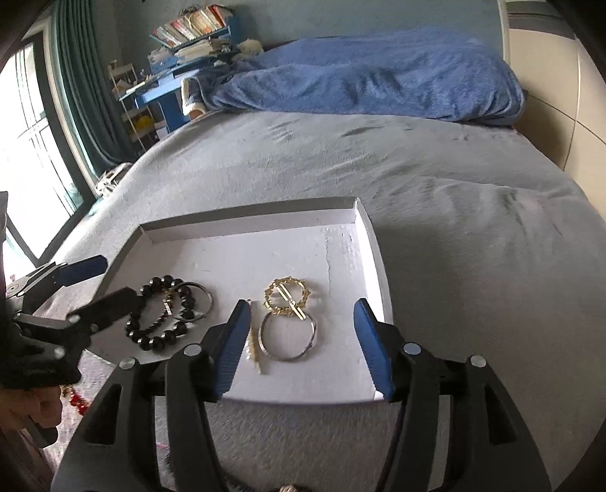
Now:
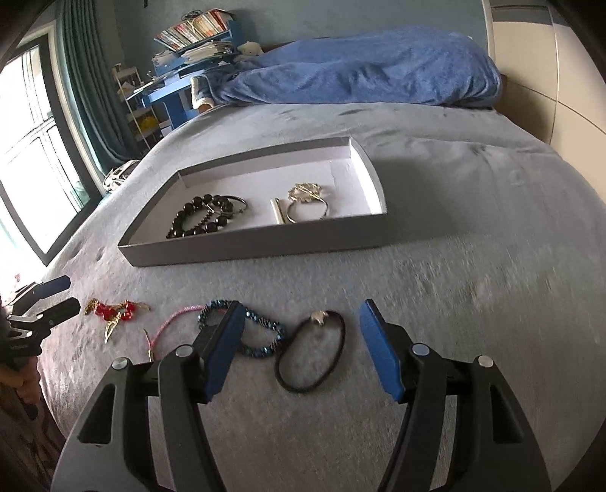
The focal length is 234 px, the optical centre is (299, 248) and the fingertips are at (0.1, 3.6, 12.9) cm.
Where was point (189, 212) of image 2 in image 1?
[150, 295]
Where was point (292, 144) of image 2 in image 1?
[277, 203]
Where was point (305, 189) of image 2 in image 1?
[286, 292]
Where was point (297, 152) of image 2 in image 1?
[284, 214]
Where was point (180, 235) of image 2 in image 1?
[136, 340]
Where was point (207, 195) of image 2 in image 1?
[168, 276]
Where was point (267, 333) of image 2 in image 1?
out of view
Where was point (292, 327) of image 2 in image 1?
out of view
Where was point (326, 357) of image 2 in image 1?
out of view
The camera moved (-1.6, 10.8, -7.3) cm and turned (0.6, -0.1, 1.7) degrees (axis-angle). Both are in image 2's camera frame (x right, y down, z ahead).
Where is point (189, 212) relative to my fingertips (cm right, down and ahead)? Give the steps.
Same point in image 1: (150, 295)
Lens distortion: too large to triangulate
Depth by eye ≈ 28.6 cm
Right of the camera ≈ -14.7 cm
Down from the camera ≈ -4.8 cm
From the fingertips = (right, down, depth) − fingertips = (-14.7, -4.8, 28.6) − (0.1, 3.6, 12.9) = (-14.8, -8.4, 15.7) cm
Between the fingers? no
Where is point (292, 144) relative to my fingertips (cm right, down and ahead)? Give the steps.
Same point in image 1: (277, 203)
Lens distortion: too large to triangulate
Depth by eye ≈ 32.0 cm
Right of the camera ≈ -1.1 cm
Down from the camera ≈ -15.3 cm
From the fingertips = (right, down, depth) − fingertips = (-1.1, -15.3, 32.0) − (0.1, 3.6, 12.9) = (-1.2, -18.9, 19.1) cm
Between the fingers? no
